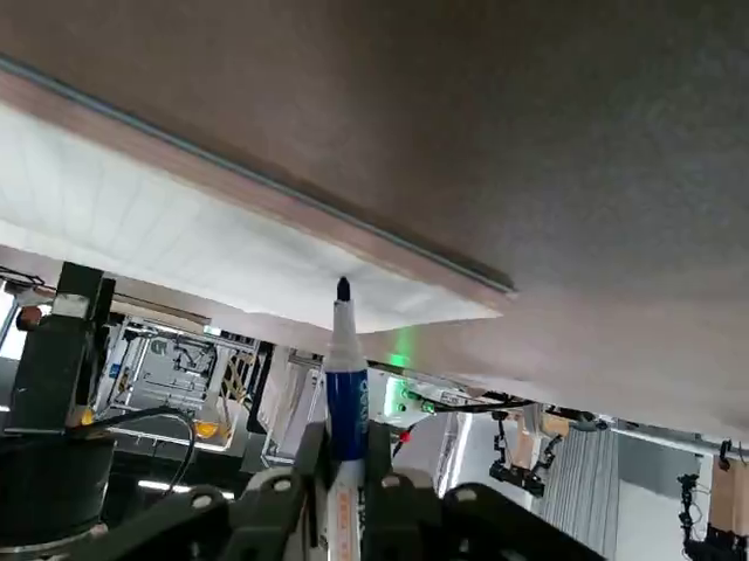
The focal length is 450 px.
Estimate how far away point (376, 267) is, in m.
0.13
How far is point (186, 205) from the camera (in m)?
0.12
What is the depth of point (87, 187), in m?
0.12
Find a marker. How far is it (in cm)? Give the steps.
Location: (344, 365)
Edge pixels: (328, 419), (368, 418)
Size in the image = √((368 − 328)² + (419 − 418)²) = 40 px
Actual size ≈ 1.3 cm
Depth = focal length × actual size / size in the image = 450 × 1.3 / 40 = 14.6 cm
